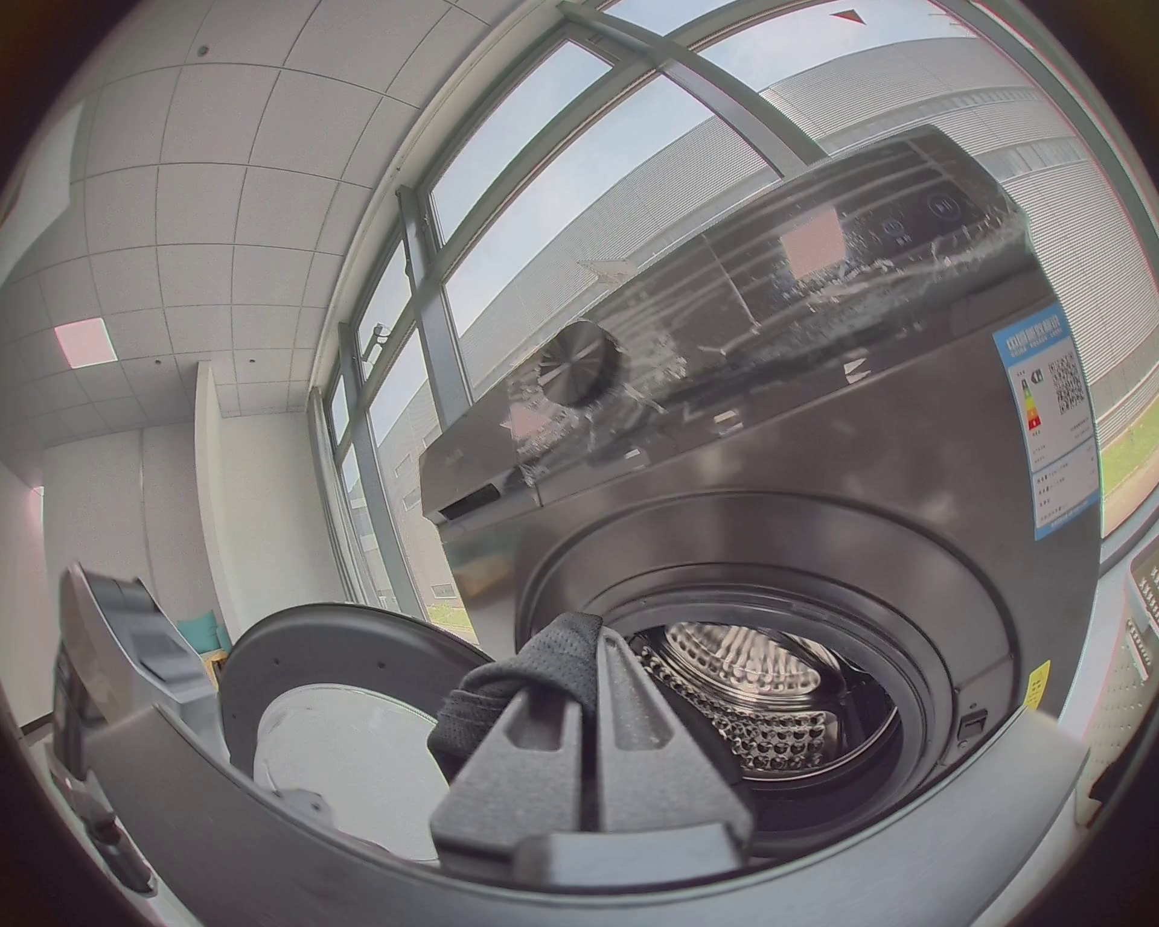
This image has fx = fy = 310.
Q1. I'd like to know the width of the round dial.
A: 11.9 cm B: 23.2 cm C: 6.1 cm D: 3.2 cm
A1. C

